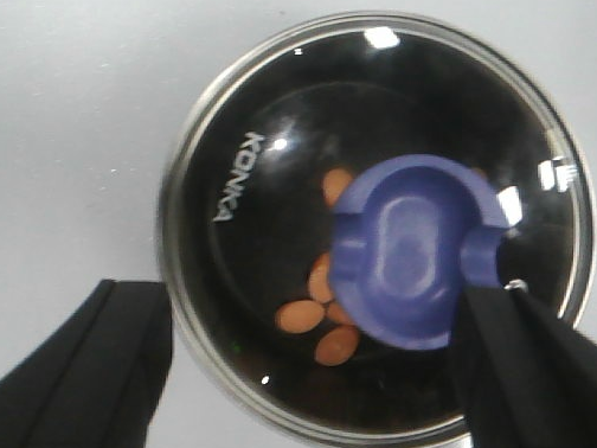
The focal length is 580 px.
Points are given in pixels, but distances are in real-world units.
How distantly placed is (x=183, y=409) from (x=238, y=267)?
85mm

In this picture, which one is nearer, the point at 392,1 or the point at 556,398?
the point at 556,398

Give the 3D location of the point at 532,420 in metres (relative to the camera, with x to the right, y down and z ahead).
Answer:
(0.031, 0.026, 0.079)

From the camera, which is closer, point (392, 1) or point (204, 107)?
point (204, 107)

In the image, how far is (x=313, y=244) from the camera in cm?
30.9

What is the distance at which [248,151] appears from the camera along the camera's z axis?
282 millimetres

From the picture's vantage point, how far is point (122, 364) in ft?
0.283

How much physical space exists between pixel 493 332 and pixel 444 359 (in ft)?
0.574

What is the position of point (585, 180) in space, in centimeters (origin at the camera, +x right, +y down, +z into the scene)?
(11.3, -1.7, 22.8)

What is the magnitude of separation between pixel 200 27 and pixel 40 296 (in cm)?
16.2

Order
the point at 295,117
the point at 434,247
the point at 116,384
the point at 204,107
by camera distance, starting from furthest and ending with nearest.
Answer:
the point at 295,117, the point at 204,107, the point at 434,247, the point at 116,384

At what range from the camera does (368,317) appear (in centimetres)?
18.0

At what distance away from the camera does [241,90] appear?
21.8 centimetres

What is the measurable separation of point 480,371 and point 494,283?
0.093 m

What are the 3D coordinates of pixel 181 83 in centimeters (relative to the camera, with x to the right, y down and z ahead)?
(-6.1, -7.4, 30.2)

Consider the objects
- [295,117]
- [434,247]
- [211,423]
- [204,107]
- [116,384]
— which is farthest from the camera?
[211,423]

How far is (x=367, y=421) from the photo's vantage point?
0.245m

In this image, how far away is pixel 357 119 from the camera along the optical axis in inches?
11.76

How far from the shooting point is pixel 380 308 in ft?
0.593

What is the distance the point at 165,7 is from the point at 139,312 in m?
0.240

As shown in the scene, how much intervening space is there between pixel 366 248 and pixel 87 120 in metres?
0.188

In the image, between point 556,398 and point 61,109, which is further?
point 61,109

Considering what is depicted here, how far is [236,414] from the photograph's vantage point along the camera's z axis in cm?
32.3
